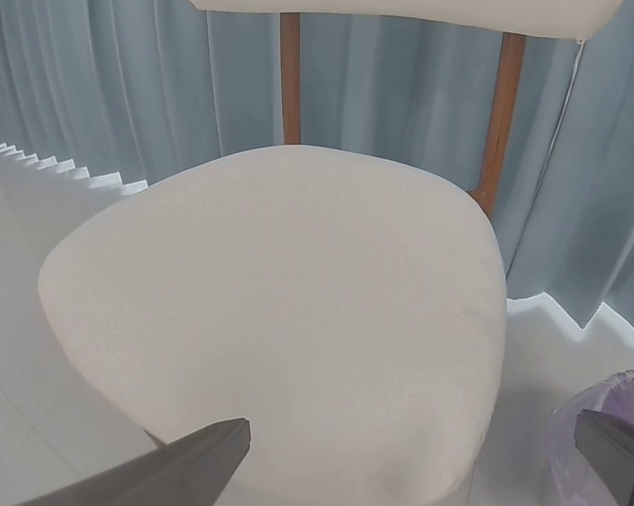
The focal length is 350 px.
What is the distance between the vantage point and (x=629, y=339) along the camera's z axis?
25.37 inches

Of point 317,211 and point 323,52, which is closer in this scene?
point 317,211

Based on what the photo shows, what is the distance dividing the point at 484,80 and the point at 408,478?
0.638m

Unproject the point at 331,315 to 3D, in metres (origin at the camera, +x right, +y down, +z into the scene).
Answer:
(0.009, 0.042, 0.238)

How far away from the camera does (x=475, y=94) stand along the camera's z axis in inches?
22.35

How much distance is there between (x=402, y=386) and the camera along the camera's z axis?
0.193 metres

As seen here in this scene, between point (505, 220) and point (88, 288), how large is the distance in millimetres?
681

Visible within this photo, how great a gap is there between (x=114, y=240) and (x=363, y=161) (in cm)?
28.6

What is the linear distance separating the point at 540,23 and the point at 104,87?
1.245m

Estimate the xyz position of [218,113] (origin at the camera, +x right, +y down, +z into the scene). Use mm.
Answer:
(-252, -338, 849)

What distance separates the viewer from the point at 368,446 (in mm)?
169

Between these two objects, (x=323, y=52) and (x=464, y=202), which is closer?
(x=464, y=202)

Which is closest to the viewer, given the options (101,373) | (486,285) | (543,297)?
(101,373)

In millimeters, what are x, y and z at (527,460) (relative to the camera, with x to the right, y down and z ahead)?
(353, 379, 496)

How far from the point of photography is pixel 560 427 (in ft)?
1.201

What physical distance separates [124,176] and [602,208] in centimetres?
145.5

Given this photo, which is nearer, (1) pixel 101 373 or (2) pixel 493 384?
(2) pixel 493 384

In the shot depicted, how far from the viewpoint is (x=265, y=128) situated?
2.836 ft

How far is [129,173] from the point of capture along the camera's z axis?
1222 millimetres

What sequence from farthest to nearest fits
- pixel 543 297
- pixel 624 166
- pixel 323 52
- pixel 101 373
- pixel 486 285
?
1. pixel 543 297
2. pixel 323 52
3. pixel 624 166
4. pixel 486 285
5. pixel 101 373

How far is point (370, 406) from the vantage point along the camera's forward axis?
18.6 centimetres

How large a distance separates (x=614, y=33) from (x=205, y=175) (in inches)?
25.53

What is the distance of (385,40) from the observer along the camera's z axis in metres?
0.569
